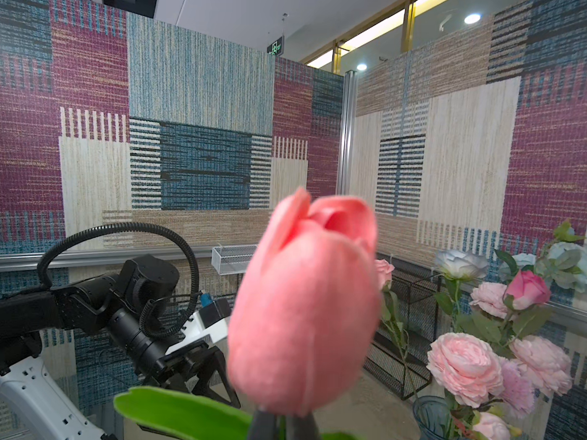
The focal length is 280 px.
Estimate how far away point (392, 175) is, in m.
0.857
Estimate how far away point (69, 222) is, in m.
0.671
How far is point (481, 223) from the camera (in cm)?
65.3
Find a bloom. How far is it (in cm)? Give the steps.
Pixel: (464, 366)
Endpoints: (443, 386), (491, 348)
Apparent size = √((491 - 443)² + (386 - 348)²) = 61 px
Real size ≈ 7.2 cm
Depth = focal length · real size / apparent size = 280 · 7.2 / 61 = 33.0 cm
